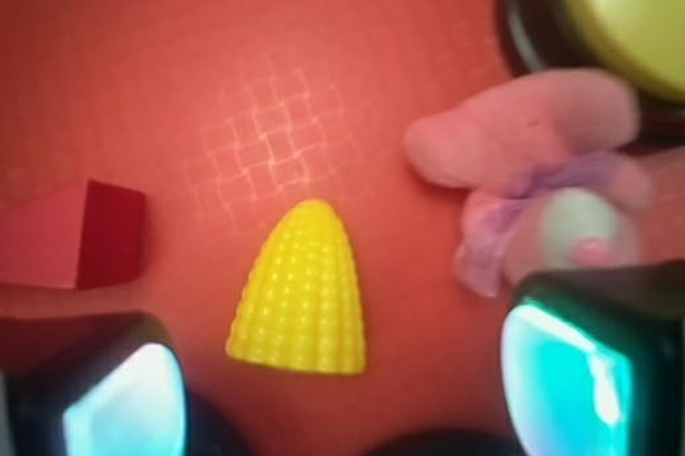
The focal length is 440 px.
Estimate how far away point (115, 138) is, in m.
0.13
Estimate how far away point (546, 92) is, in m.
0.10
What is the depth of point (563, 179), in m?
0.10
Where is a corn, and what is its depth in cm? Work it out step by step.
Pixel: (300, 287)
Endpoints: (294, 371), (305, 201)
Size in the image = √((305 - 294)² + (371 - 201)²) = 170 px
Actual size ≈ 4.2 cm
Distance from the camera = focal length × actual size / size in the image = 440 × 4.2 / 170 = 10.9 cm
